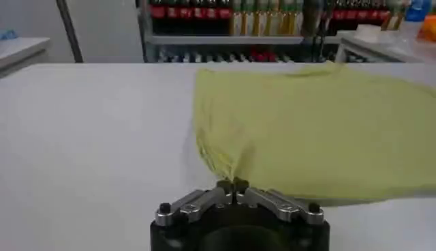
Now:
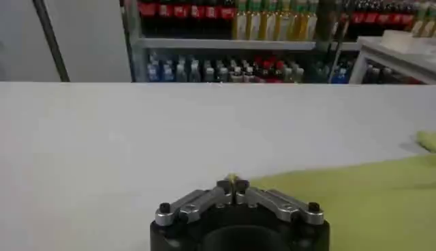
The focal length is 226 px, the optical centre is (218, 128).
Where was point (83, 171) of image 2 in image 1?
[133, 103]
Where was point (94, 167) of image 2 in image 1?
[139, 102]
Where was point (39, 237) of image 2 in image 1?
[120, 123]
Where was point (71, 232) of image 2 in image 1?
[134, 122]
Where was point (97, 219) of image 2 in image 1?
[145, 119]
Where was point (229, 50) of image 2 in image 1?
[228, 46]
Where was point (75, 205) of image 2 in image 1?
[133, 114]
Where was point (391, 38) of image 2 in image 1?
[363, 31]
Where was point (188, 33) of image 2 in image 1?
[192, 31]
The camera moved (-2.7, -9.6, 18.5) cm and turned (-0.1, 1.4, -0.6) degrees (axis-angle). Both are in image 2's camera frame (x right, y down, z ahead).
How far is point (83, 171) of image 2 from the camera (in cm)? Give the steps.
Same point in image 1: (133, 103)
Lens distortion: small
Without the rotation = (133, 103) rotated by (0.1, -1.4, 0.6) degrees = (127, 101)
Shift in y = 101 - 171 = -70 px
Pixels from centre = 101 - 128 = -27 px
Depth = (focal length · move down - pixels from centre · move ahead) / shift = (226 · (-9.6) - (-27) · 18.5) / (-70) = (-2169.6 - (-499.5)) / (-70) = -1670.1 / (-70) = 23.9 cm
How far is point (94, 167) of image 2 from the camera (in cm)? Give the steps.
Same point in image 1: (139, 102)
Lens distortion: small
Without the rotation = (139, 102) rotated by (0.1, -1.4, 0.6) degrees = (133, 101)
Shift in y = 101 - 167 = -66 px
Pixels from centre = 101 - 128 = -27 px
Depth = (focal length · move down - pixels from centre · move ahead) / shift = (226 · (-9.6) - (-27) · 18.5) / (-66) = (-2169.6 - (-499.5)) / (-66) = -1670.1 / (-66) = 25.3 cm
